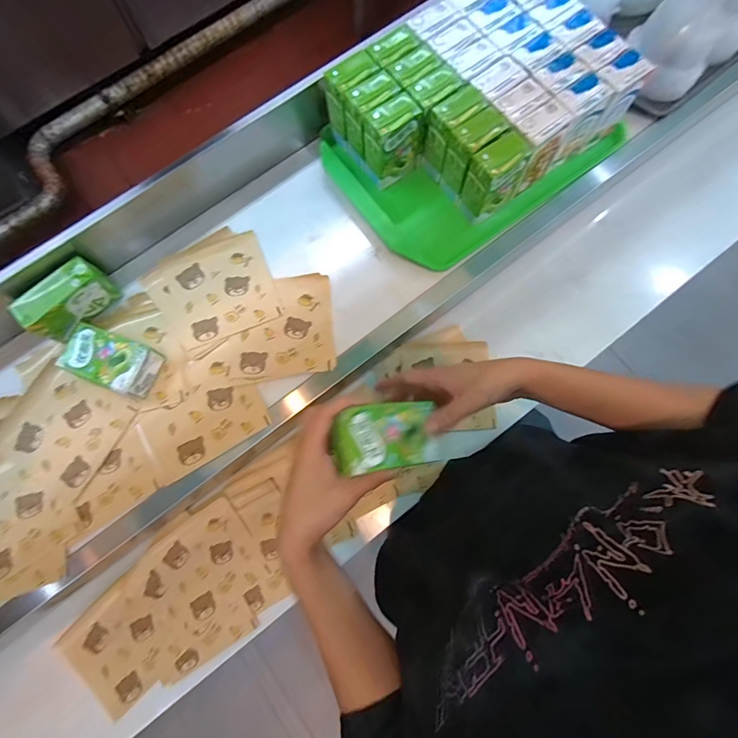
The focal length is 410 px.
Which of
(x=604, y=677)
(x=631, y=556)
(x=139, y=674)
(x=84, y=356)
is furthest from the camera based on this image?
(x=139, y=674)

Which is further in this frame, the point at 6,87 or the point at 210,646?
the point at 6,87

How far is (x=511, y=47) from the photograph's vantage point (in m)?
0.53

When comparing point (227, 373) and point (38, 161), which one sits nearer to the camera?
point (227, 373)

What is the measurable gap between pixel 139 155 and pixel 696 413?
6.022 ft

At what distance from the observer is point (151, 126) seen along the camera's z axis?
1585 millimetres

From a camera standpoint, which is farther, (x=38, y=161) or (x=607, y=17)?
(x=38, y=161)

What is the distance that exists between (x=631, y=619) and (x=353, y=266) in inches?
19.25

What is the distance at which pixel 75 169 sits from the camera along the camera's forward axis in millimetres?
1493

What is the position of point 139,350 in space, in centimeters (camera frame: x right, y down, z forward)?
(-29.4, -2.4, 52.7)

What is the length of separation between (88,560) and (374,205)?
1.957 feet

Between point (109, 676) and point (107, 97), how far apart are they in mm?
1834

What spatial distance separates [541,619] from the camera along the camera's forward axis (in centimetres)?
24.1

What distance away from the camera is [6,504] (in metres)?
0.53

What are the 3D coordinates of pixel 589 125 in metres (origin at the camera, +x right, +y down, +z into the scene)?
(0.299, -0.330, 0.558)

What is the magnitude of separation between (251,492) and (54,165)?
1586mm

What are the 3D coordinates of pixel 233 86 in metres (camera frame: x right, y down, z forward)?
(-0.570, -1.191, 1.733)

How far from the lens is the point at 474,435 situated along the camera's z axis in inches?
25.08

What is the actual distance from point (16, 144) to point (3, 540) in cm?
164.0

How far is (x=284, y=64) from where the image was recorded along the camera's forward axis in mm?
1770

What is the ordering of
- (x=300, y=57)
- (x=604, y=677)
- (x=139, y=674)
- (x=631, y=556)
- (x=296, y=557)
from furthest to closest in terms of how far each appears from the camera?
1. (x=300, y=57)
2. (x=139, y=674)
3. (x=296, y=557)
4. (x=631, y=556)
5. (x=604, y=677)

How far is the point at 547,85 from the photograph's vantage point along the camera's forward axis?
1.712 feet

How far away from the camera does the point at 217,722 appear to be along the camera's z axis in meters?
1.53
